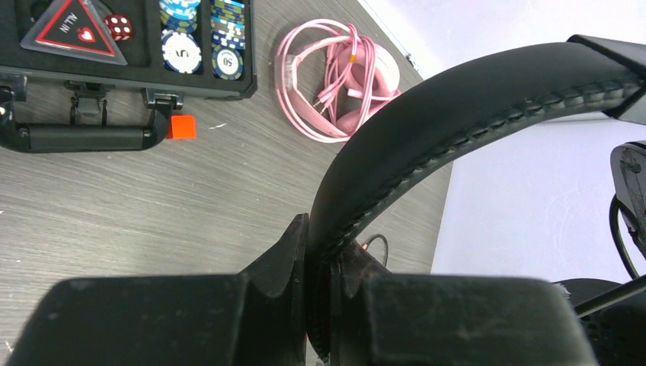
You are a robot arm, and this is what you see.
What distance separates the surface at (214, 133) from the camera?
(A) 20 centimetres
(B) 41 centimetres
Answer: (B)
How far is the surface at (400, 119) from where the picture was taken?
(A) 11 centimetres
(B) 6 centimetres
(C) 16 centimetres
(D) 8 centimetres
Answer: (D)
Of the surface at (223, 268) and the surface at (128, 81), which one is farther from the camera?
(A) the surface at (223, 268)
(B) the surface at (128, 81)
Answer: (A)
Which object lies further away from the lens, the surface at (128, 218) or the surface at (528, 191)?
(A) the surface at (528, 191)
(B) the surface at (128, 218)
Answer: (A)
